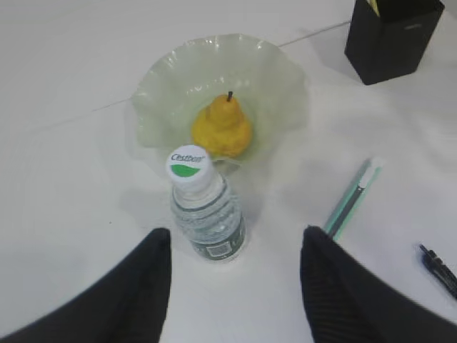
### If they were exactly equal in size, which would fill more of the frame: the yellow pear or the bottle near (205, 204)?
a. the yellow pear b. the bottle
b. the bottle

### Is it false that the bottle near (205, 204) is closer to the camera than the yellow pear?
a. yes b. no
b. no

